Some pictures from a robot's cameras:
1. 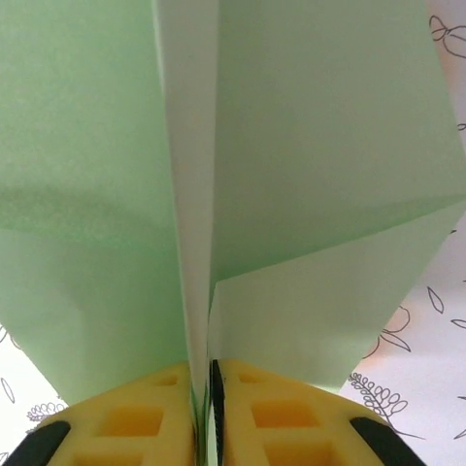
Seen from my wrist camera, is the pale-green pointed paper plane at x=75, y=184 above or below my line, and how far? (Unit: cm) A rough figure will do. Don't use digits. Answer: Five centimetres up
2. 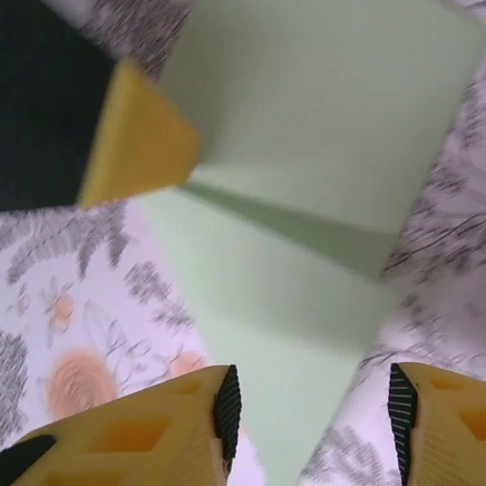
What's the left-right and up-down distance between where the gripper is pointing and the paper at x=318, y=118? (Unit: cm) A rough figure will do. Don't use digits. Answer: Zero centimetres right, three centimetres up
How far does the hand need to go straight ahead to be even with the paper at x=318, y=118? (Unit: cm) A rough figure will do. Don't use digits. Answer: Eleven centimetres
